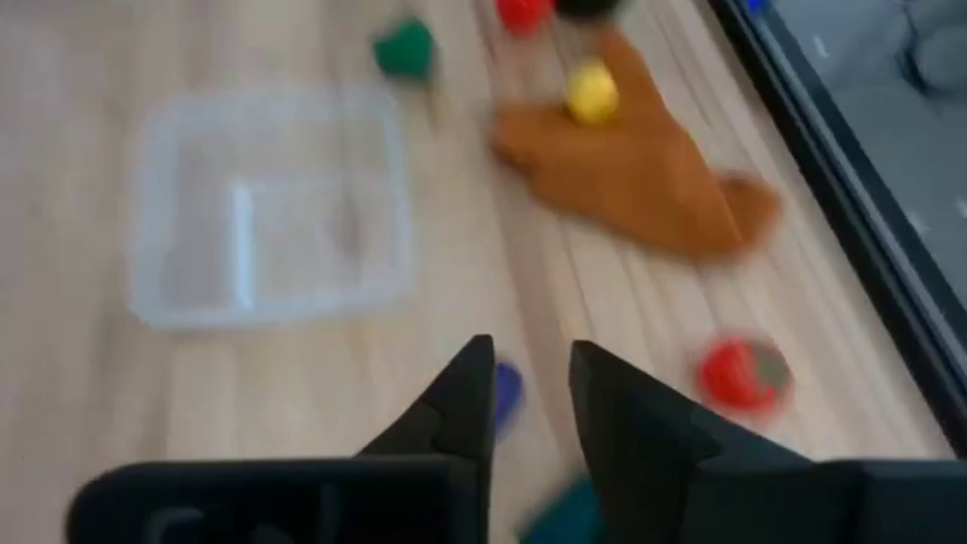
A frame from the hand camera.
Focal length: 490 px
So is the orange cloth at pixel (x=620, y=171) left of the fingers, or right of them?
right

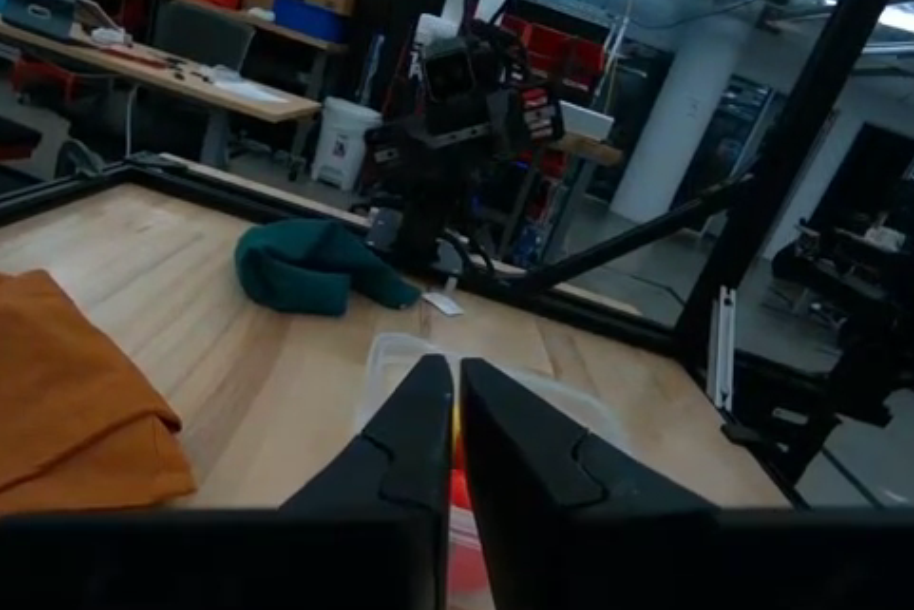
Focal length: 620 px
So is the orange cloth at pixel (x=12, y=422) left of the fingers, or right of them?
left

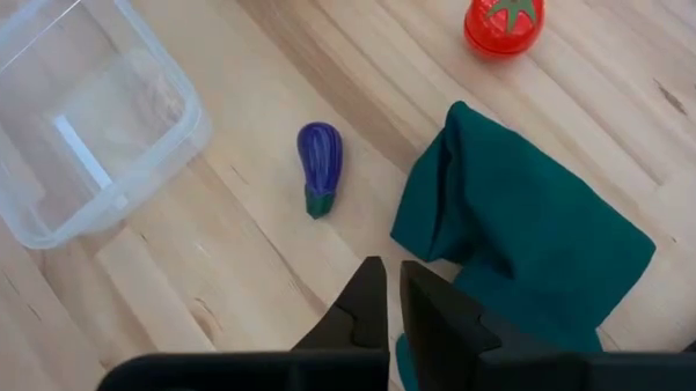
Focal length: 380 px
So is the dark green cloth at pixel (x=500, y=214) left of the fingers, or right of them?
right

